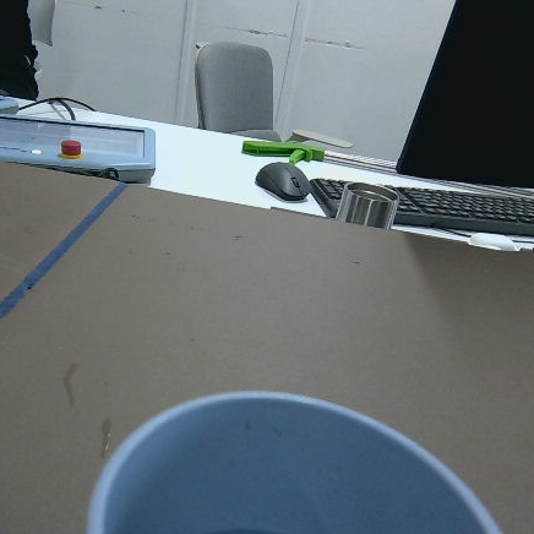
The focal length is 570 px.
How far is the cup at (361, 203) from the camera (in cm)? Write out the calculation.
Actual span ≈ 5.6 cm
Edges: (340, 199), (396, 210)
Span in the image = sqrt((396 - 340)^2 + (210 - 199)^2) = 57 px
Distance from the camera = focal length * actual span / span in the image = 570 * 5.6 / 57 = 56.0 cm
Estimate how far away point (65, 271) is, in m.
0.394
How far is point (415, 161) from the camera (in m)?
0.584
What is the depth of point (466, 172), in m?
0.598
